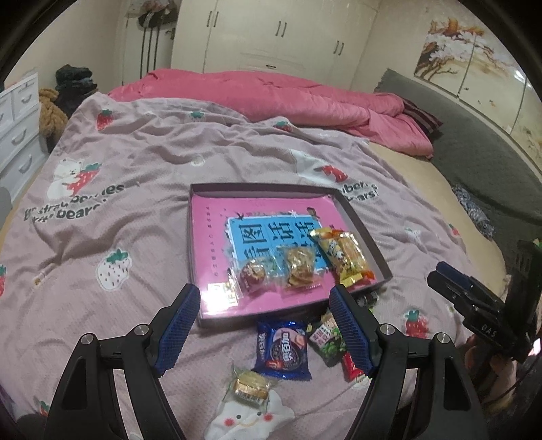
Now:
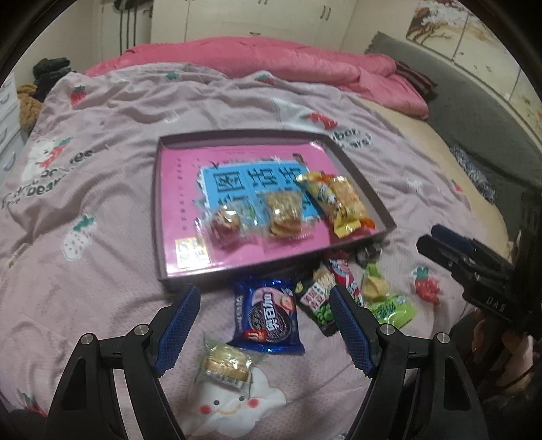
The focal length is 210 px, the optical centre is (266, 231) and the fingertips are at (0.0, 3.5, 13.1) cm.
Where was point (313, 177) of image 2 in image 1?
[324, 233]
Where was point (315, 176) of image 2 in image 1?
[326, 232]
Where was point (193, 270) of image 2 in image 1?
[225, 312]
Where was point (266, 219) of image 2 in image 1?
[285, 271]
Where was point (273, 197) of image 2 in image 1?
[291, 253]
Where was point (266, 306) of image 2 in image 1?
[283, 342]
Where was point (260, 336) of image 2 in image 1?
[278, 365]
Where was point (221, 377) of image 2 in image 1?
[247, 395]
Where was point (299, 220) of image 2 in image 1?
[312, 274]
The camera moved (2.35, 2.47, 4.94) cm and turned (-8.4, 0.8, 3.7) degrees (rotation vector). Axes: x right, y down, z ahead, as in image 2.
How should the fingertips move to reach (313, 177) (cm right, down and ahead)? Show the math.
Match in image 1: (324, 233)
Lens distortion: too large to triangulate
Depth by eye ≈ 28.3 cm
Right of the camera ≈ 6.6 cm
Down from the camera ≈ -7.6 cm
Offset = (right, down, depth) − fingertips = (6.6, -7.6, 28.3) − (0.0, 3.5, 13.1) = (6.6, -11.1, 15.2) cm
Would the fingertips close on that exact spot? no
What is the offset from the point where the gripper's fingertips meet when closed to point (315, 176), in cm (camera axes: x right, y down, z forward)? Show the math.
Match in image 1: (326, 232)
Lens distortion: too large to triangulate
Depth by eye ≈ 28.5 cm
Right of the camera ≈ 7.0 cm
Down from the camera ≈ -7.9 cm
Offset = (right, down, depth) − fingertips = (7.0, -7.9, 28.5) − (0.0, 3.5, 13.1) = (7.0, -11.4, 15.4) cm
Would the fingertips close on that exact spot? no
